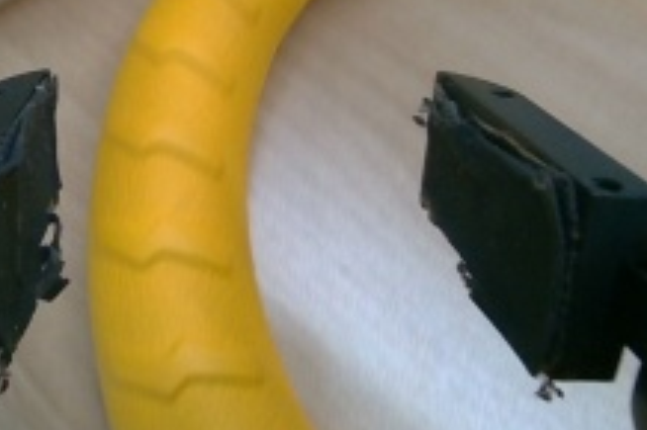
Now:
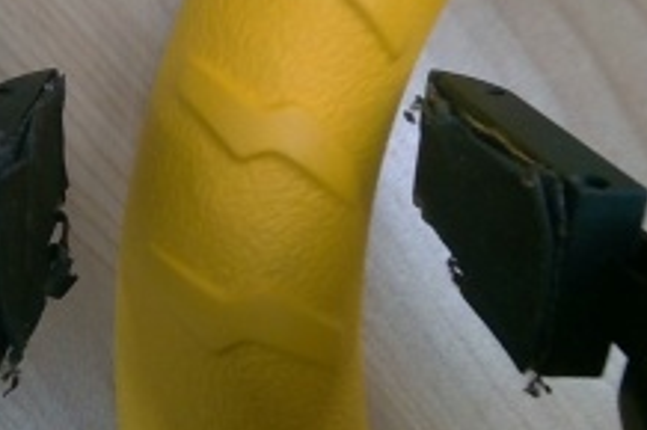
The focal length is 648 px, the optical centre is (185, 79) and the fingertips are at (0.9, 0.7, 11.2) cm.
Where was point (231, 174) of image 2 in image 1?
[138, 162]
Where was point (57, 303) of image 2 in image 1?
[49, 307]
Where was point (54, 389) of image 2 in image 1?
[56, 410]
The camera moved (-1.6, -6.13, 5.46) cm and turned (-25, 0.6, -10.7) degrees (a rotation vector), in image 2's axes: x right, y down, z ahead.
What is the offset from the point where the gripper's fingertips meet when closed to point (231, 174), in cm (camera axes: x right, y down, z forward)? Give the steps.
Match in image 1: (138, 162)
Lens distortion: small
With the camera's turn undone = (138, 162) rotated by (25, -0.6, 10.7) degrees = (141, -138)
Disparity in y = -138 − 174 = -312 px
Pixels from centre = -138 − 79 = -217 px
Depth = (focal length × move down − pixels from centre × move ahead) / disparity = (648 × (-6.13) − (-217) × 5.46) / (-312) = (-3972.24 − (-1184.82)) / (-312) = -2787.42 / (-312) = 8.9 cm
Right of the camera = (x − centre x) × depth / focal length = (231 − 185) × 8.9 / 648 = 0.6 cm
Down from the camera = (y − centre y) × depth / focal length = (174 − 79) × 8.9 / 648 = 1.3 cm
From the fingertips = (right, down, depth) − fingertips = (0.6, 1.3, 8.9) − (0.9, 0.7, 11.2) = (-0.3, 0.6, -2.3) cm
Between the fingers? yes
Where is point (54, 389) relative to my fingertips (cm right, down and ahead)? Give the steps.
Match in image 1: (56, 410)
Lens distortion: small
With the camera's turn undone = (56, 410) rotated by (25, -0.6, 10.7) degrees = (34, 78)
Disparity in y = 78 − 389 = -311 px
Pixels from centre = 78 − 79 = -1 px
Depth = (focal length × move down − pixels from centre × move ahead) / disparity = (648 × (-6.13) − (-1) × 5.46) / (-311) = (-3972.24 − (-5.46)) / (-311) = -3966.78 / (-311) = 12.8 cm
Right of the camera = (x − centre x) × depth / focal length = (54 − 185) × 12.8 / 648 = -2.6 cm
Down from the camera = (y − centre y) × depth / focal length = (389 − 79) × 12.8 / 648 = 6.1 cm
From the fingertips = (right, down, depth) − fingertips = (-2.6, 6.1, 12.8) − (0.9, 0.7, 11.2) = (-3.5, 5.4, 1.6) cm
Between the fingers? no
